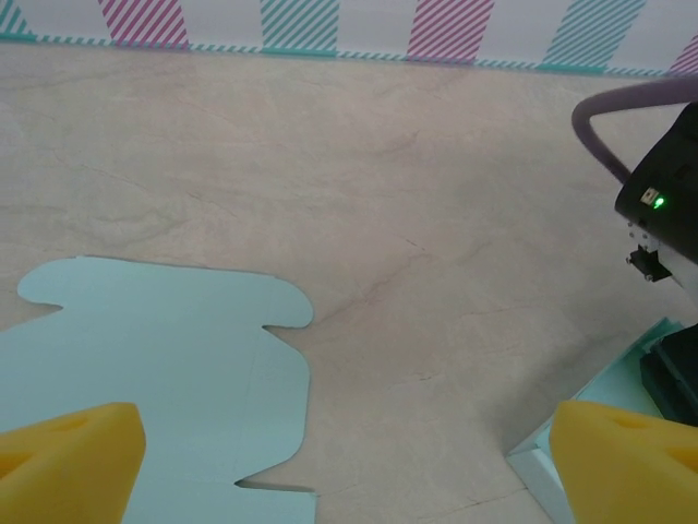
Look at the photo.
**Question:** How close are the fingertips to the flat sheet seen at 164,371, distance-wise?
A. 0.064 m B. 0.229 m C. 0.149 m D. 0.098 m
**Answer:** B. 0.229 m

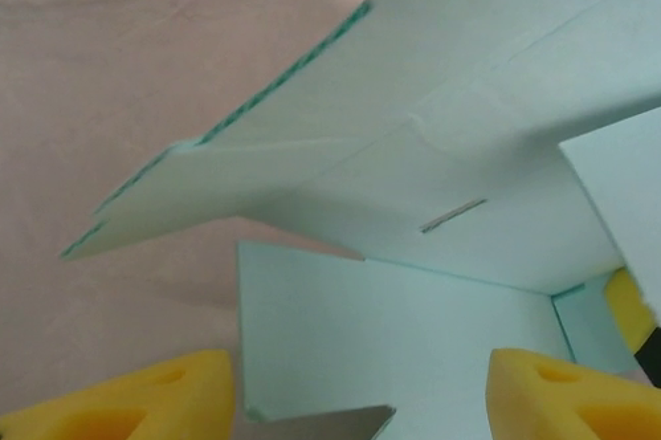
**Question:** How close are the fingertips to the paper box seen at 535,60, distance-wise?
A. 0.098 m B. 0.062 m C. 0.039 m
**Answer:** B. 0.062 m

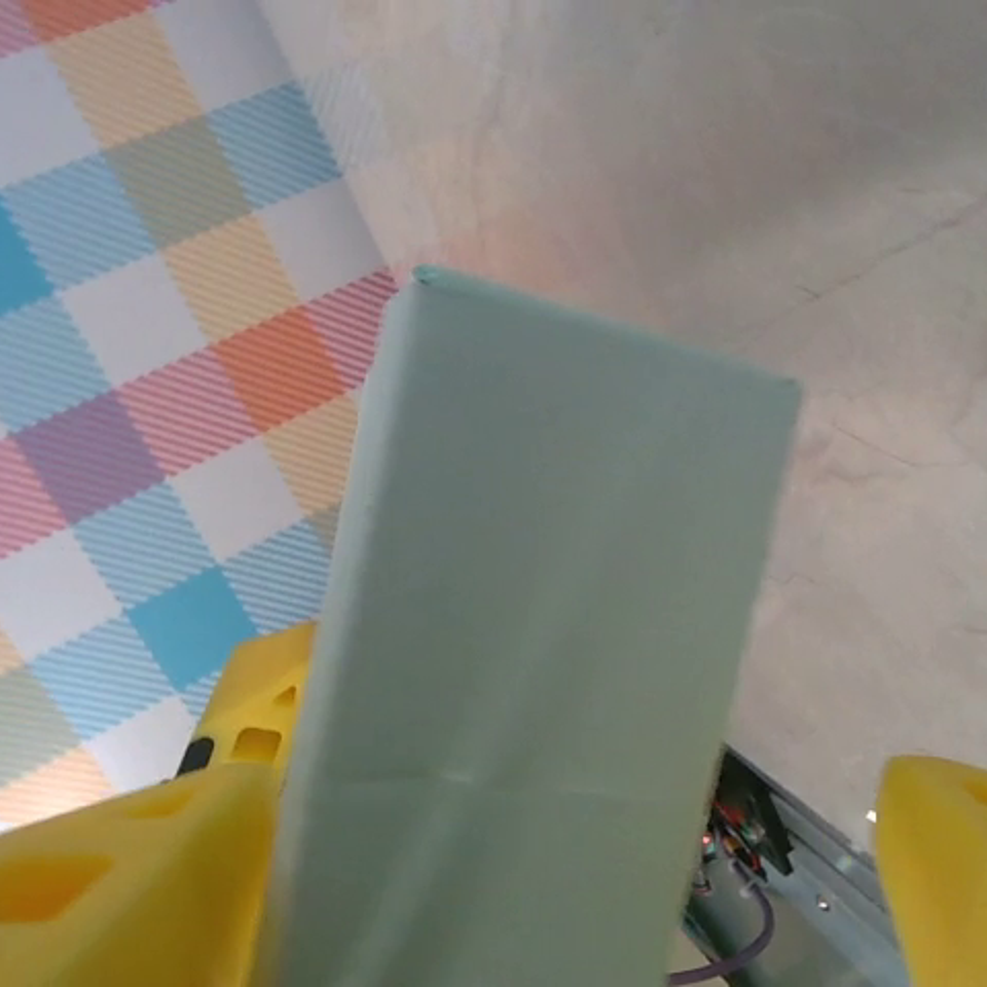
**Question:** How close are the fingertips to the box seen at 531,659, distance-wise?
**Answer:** 0.023 m

